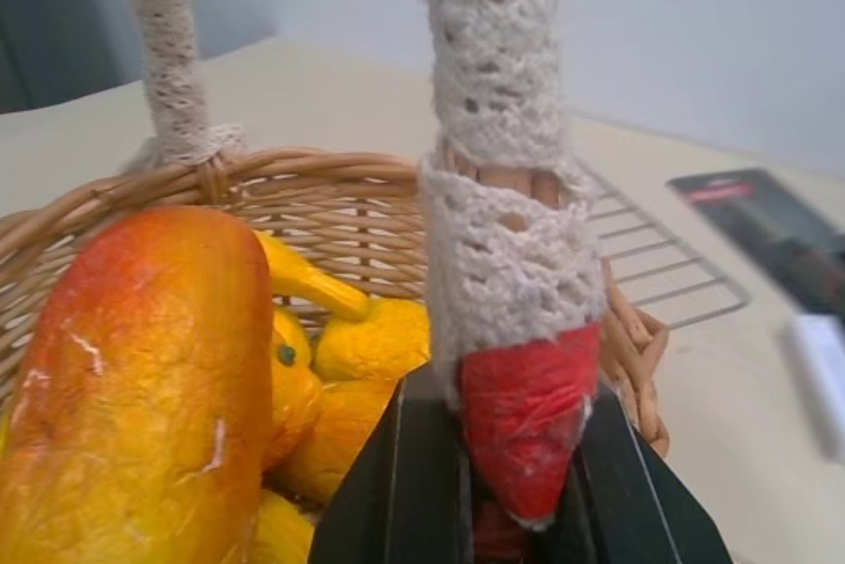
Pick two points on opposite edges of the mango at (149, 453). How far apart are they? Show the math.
Real size ≈ 4.9 cm
Edges: (9, 412), (257, 486)
Apparent size = √((257 − 9)² + (486 − 412)²) = 259 px
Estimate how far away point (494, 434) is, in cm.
6.4
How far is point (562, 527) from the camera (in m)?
0.065
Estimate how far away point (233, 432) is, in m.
0.134
